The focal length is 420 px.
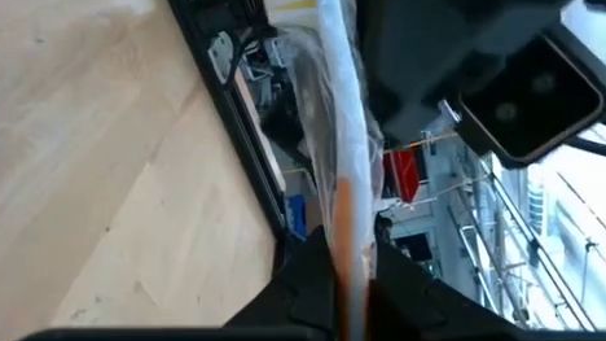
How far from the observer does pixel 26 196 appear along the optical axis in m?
0.23

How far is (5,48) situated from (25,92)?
27mm

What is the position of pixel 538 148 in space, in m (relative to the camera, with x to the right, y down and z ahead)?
(0.101, -0.009, 0.179)

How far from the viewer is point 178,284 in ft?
1.21

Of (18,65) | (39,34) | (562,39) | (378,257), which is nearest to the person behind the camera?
(378,257)

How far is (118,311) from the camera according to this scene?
11.25 inches

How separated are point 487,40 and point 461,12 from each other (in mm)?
13

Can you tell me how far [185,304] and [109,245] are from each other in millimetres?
111

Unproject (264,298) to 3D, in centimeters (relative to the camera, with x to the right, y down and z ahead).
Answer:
(-0.6, 2.0, 6.6)

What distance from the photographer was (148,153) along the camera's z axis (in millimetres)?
371

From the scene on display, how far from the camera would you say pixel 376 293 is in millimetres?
74

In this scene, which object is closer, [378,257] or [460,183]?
[378,257]

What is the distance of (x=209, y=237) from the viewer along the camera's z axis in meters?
0.45

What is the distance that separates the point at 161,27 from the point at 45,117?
0.761 ft

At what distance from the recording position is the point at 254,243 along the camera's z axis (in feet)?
1.95

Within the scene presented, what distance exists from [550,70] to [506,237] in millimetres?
5002

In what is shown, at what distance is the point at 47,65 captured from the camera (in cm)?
27.3

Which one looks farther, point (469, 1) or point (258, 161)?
point (258, 161)

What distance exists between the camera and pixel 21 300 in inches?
8.45

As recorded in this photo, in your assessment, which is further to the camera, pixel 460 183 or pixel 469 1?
pixel 460 183

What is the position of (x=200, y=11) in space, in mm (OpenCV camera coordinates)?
(-126, -194, 506)

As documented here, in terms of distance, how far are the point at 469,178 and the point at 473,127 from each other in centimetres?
474.3

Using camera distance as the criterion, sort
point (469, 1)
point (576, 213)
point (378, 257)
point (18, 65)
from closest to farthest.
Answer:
1. point (378, 257)
2. point (469, 1)
3. point (18, 65)
4. point (576, 213)
